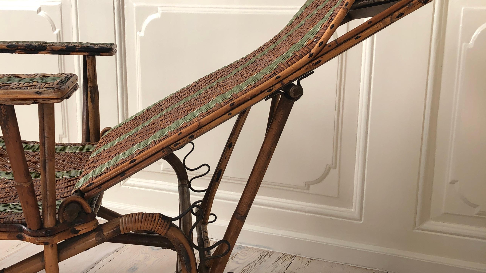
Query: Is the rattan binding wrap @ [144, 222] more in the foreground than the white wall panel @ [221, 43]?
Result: yes
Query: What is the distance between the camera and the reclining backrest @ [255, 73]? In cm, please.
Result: 144.3 centimeters
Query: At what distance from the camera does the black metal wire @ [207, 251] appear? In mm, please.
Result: 1592 millimeters
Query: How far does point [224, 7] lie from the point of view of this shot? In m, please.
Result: 2.209 meters
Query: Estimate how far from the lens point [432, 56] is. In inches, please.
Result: 78.5 inches
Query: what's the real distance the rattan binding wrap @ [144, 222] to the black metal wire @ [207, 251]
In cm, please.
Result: 19.0 centimeters
